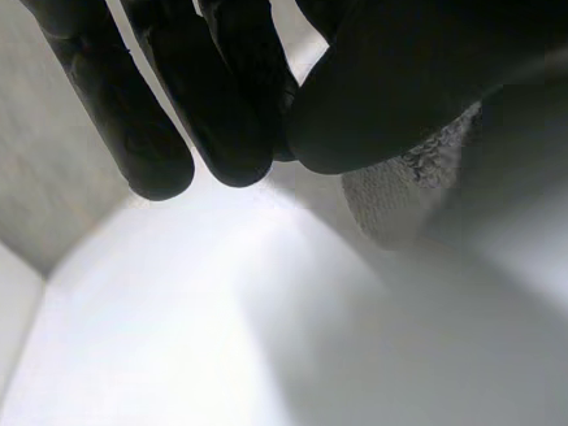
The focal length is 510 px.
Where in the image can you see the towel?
(419, 170)

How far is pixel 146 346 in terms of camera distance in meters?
0.320

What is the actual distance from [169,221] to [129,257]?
52 mm

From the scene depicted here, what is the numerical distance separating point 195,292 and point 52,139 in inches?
15.15

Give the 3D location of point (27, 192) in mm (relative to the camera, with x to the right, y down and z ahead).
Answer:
(-310, -25, 621)

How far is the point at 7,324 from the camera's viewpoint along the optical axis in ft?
1.661

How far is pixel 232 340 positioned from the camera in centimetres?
25.7

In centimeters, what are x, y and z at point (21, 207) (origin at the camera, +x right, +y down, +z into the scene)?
(-31.8, -0.8, 62.4)

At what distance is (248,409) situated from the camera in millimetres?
213

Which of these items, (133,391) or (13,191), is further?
(13,191)

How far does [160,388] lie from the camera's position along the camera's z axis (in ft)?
0.893

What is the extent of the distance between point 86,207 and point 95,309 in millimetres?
244

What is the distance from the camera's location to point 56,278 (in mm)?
615

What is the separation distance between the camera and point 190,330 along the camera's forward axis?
294 mm

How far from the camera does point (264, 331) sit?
0.801 ft

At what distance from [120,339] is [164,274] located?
0.181 ft

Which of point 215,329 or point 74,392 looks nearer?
point 215,329

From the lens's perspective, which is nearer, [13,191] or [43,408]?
[43,408]
